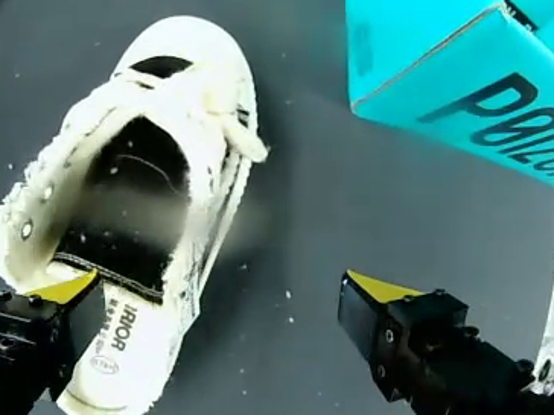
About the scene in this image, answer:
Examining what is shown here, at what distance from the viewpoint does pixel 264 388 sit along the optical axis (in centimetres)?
21.1

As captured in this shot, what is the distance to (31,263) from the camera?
0.10 metres

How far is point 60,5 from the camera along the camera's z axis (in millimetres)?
179

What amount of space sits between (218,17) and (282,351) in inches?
10.18

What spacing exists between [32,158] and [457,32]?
27.2cm

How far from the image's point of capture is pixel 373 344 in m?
0.09

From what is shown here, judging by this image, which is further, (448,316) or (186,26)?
(186,26)

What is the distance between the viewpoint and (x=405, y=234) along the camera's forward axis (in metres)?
0.25

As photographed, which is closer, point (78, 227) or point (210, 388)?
point (78, 227)

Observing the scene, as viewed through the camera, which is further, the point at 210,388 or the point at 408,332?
the point at 210,388

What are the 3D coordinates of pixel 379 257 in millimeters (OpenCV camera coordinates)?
(81, 41, 243)

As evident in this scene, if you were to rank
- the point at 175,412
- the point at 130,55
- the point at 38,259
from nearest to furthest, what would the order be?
the point at 38,259
the point at 130,55
the point at 175,412

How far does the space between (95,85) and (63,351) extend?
0.19m

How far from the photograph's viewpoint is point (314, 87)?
237mm

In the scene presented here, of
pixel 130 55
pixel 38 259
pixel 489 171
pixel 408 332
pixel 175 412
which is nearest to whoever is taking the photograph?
pixel 408 332

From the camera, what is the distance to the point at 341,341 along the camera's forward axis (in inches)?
9.06

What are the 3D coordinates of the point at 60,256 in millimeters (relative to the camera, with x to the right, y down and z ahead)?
(-90, 24, 113)

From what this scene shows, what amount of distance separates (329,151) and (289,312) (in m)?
0.12

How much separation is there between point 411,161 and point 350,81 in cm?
8.6

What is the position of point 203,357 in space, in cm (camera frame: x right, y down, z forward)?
(-4.6, 10.5, 20.0)

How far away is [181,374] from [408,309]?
171 mm

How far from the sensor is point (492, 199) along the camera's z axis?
0.29m

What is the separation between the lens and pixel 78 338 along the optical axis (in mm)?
75
